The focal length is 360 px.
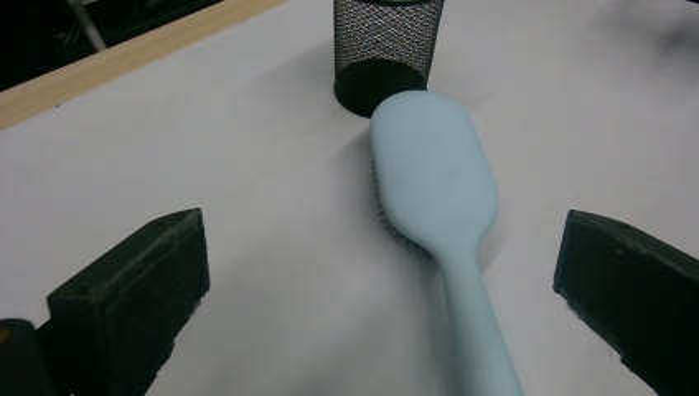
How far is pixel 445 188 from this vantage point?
0.208 meters

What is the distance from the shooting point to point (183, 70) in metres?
0.339

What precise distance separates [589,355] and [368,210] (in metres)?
0.151

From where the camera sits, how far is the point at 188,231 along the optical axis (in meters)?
0.079

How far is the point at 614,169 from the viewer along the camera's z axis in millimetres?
274

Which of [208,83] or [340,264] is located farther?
[208,83]

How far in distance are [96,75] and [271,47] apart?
0.606 ft

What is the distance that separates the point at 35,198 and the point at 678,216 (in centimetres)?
45.0

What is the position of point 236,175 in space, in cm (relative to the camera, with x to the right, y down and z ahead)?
(-8.3, -1.6, 26.3)

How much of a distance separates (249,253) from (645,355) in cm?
19.8

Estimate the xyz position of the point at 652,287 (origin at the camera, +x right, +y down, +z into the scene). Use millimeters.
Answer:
(57, 17, 67)

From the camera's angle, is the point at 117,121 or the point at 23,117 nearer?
the point at 117,121

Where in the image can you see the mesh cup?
[384, 51]

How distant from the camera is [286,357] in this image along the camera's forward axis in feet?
0.623

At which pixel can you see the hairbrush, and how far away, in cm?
(440, 215), 20.1 cm

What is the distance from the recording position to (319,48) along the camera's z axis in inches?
14.37

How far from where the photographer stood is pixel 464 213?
202 mm

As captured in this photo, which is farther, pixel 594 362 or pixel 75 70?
pixel 75 70

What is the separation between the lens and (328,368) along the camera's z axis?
187 mm
